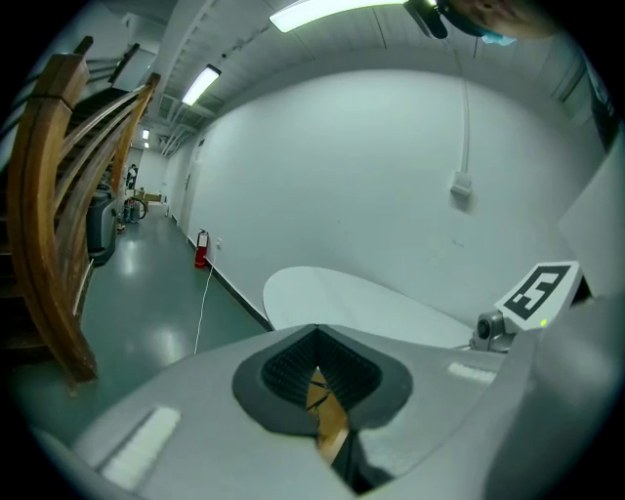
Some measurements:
> Let me know the depth of pixel (256, 260).
~43.4 in
> depth of the red fire extinguisher at (200, 249) relative to pixel (364, 338), how much more
~54.4 in
> Along the viewing direction, how far away is pixel (186, 218)?
~81.5 in
